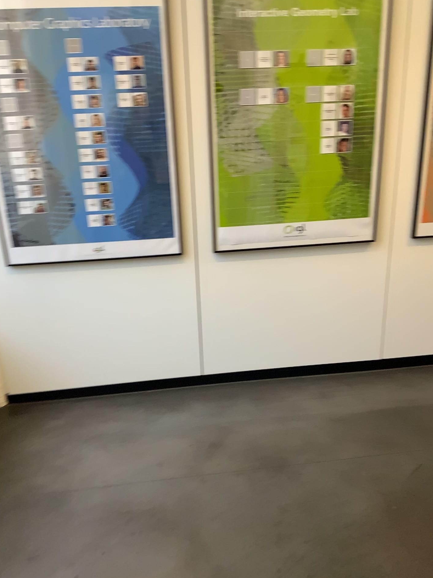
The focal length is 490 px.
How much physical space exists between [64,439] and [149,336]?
71 cm

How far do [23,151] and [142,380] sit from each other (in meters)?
1.43

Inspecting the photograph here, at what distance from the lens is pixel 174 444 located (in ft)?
8.05

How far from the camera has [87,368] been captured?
2859 millimetres

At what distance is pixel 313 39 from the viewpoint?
2.38 m

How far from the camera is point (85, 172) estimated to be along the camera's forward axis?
2.46m

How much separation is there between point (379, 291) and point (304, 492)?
1.31 metres

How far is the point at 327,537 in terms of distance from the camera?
1.88 metres

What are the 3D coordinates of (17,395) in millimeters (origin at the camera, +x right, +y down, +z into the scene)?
(-1168, 626, 2855)

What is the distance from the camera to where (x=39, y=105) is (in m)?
2.34

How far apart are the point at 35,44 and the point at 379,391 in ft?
8.41

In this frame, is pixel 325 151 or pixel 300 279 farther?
pixel 300 279

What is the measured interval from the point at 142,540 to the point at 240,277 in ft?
4.69

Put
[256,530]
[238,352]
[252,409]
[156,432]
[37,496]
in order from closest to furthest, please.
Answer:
1. [256,530]
2. [37,496]
3. [156,432]
4. [252,409]
5. [238,352]

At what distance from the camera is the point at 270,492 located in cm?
211

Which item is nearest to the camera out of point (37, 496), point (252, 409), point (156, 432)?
point (37, 496)

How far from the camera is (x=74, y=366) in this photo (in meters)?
2.84

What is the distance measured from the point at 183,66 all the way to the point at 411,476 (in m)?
2.19

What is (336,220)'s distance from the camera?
106 inches

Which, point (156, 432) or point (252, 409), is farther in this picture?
point (252, 409)

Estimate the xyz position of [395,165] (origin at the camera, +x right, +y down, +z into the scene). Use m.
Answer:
(0.98, -0.68, 2.66)

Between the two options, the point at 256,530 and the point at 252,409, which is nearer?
the point at 256,530

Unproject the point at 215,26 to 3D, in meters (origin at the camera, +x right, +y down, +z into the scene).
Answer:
(0.00, -1.26, 2.32)
